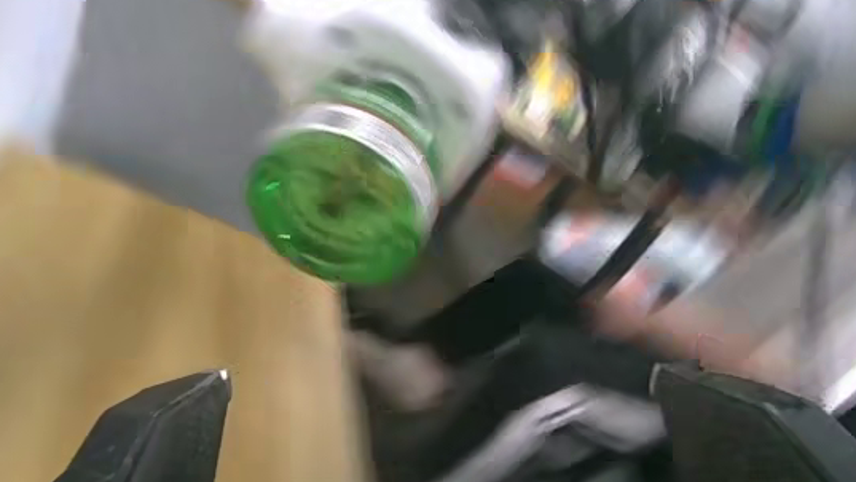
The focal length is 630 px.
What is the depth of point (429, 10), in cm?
16.1
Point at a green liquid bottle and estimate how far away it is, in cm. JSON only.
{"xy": [340, 189], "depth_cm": 14.7}
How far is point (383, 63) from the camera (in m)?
0.158
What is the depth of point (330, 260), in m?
0.157
